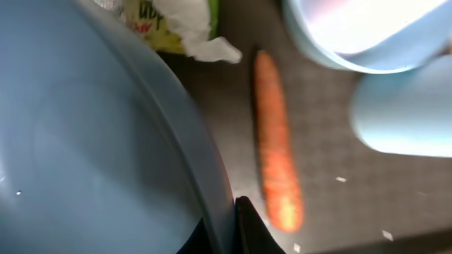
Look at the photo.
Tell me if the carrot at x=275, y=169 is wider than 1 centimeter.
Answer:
yes
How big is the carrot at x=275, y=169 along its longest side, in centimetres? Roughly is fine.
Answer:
Around 14 centimeters long.
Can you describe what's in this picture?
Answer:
A large, pale, rounded object fills the left side, with a carrot lying on a dark surface beside it, a colourful wrapper at the top, pale containers on the right and black gripper tips at the bottom.
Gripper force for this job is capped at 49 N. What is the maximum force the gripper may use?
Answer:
The gripper may use at most 49 N.
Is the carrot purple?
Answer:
No, it's orange.
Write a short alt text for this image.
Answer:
A close-up wrist-camera view of a carrot on a dark surface among pale dishes and a crumpled package.
